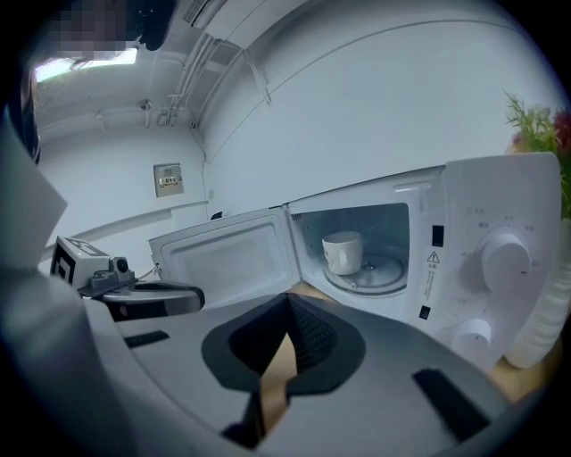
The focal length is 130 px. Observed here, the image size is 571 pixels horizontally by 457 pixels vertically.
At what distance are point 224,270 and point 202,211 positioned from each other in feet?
7.967

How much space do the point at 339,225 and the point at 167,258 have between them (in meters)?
0.533

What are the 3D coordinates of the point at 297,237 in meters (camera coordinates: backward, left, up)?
(-0.385, -0.027, -0.028)

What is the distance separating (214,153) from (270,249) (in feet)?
7.711

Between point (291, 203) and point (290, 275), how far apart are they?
0.207 meters

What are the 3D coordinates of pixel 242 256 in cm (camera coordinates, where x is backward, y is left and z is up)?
(-33.3, 11.8, -7.3)

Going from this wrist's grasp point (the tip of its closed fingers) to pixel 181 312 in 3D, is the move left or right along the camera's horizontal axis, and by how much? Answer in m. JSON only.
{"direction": "left", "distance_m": 0.098}

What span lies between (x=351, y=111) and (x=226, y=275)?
3.436ft

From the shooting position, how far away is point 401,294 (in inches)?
7.70

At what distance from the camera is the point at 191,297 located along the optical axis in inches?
4.31

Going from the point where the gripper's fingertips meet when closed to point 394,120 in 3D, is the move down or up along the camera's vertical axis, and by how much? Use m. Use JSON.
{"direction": "up", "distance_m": 0.435}

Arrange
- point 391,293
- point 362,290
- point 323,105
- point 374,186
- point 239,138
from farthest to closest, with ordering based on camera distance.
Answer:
point 239,138 > point 323,105 > point 362,290 > point 391,293 > point 374,186

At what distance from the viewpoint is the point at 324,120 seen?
0.800 meters

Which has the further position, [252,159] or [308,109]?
[252,159]

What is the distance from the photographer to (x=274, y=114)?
3.436 feet

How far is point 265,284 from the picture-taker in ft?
1.184

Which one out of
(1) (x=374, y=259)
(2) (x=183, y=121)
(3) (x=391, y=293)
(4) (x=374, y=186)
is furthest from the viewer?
(2) (x=183, y=121)

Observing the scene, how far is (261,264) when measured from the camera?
35.8cm

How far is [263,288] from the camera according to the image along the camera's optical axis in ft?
1.166

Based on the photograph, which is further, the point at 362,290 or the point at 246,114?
the point at 246,114

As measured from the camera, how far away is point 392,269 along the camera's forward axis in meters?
0.279

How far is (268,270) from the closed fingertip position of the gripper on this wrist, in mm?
273

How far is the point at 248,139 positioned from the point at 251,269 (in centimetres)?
154.9

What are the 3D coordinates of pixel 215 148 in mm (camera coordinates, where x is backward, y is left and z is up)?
(-1875, 1198, 1313)

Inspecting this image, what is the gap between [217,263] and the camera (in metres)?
0.304

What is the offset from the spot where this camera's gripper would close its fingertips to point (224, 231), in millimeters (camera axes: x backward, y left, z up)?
(-194, 144, 45)

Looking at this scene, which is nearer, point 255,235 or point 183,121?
point 255,235
